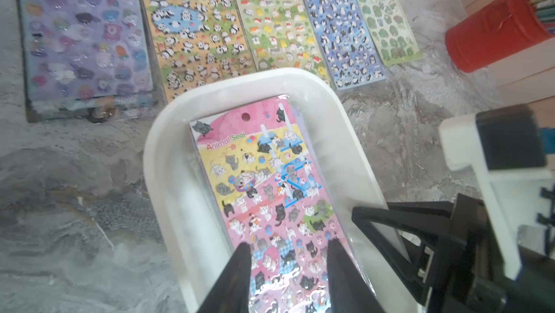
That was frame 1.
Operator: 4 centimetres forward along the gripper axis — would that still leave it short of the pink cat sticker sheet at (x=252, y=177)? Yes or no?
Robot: Yes
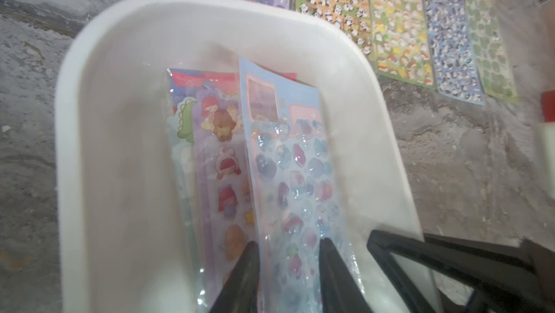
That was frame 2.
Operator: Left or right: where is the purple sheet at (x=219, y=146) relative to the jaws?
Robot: Left
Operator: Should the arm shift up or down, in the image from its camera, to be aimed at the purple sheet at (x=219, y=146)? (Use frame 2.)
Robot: Up
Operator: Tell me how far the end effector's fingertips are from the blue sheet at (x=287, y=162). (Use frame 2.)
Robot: Around 5.8 centimetres
